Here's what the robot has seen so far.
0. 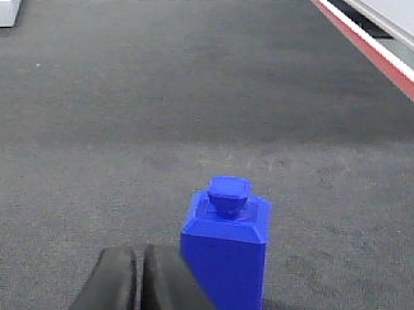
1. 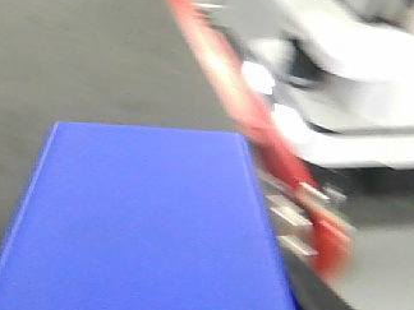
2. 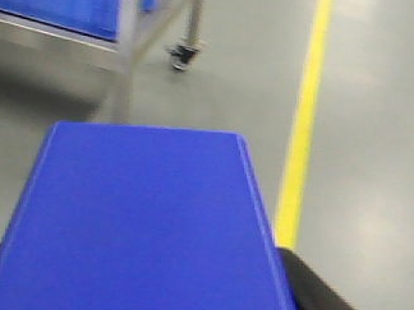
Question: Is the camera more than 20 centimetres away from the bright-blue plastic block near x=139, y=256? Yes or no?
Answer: No.

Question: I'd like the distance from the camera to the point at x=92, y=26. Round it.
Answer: 156 centimetres.

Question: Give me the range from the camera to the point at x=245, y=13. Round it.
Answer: 282 centimetres.

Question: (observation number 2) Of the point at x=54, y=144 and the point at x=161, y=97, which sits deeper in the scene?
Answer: The point at x=161, y=97.

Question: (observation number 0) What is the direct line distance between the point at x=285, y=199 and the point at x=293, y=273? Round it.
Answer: 10 centimetres.

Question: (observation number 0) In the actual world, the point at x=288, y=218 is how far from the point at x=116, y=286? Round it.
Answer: 41 centimetres.

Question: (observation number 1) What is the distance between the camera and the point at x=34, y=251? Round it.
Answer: 10 centimetres.

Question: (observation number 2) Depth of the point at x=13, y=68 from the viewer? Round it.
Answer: 215 centimetres.

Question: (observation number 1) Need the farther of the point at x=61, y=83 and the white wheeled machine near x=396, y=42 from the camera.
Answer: The white wheeled machine near x=396, y=42.

